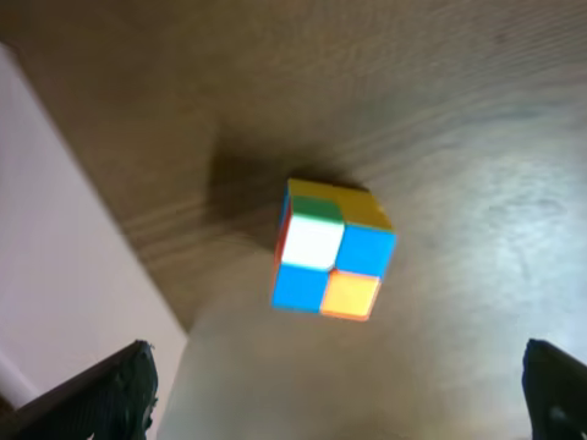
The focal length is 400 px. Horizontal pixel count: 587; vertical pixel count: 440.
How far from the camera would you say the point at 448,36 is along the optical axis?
0.621ft

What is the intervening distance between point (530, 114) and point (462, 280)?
0.358ft

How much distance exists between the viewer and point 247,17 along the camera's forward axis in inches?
7.31

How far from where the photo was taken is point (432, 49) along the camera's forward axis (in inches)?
7.56

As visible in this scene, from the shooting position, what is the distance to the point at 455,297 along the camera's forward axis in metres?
0.256

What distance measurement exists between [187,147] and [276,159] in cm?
4.6

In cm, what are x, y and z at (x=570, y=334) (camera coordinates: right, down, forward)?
(20.5, 8.5, 27.4)

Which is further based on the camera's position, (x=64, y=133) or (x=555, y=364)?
(x=64, y=133)

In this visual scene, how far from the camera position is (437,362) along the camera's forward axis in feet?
0.921

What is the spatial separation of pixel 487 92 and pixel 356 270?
11.8 cm

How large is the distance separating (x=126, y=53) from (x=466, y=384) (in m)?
0.309

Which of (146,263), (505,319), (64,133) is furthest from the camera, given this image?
(505,319)

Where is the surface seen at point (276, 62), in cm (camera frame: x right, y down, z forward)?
(-0.8, -7.7, 19.4)

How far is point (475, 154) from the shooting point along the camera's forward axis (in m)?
0.215

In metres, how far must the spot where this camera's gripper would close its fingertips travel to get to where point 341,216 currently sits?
0.097

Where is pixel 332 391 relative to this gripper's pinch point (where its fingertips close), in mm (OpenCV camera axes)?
(20, 91, 195)

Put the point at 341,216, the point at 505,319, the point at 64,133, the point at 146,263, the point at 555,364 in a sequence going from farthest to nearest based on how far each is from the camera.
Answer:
the point at 505,319, the point at 146,263, the point at 64,133, the point at 341,216, the point at 555,364

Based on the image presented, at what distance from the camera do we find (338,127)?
20.8cm

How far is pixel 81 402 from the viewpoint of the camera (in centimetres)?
7.0

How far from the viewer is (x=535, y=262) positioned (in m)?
0.246

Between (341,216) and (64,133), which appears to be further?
(64,133)

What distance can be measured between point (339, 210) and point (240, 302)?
101mm

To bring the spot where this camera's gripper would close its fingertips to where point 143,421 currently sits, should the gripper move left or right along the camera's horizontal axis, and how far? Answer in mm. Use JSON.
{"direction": "left", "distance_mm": 41}

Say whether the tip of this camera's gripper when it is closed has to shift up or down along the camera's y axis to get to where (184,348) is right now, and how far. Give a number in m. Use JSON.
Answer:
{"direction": "down", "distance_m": 0.050}

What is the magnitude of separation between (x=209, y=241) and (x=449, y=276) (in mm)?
152

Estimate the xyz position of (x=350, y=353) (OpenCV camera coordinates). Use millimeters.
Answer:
(40, 93, 274)

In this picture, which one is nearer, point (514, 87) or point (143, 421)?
point (143, 421)
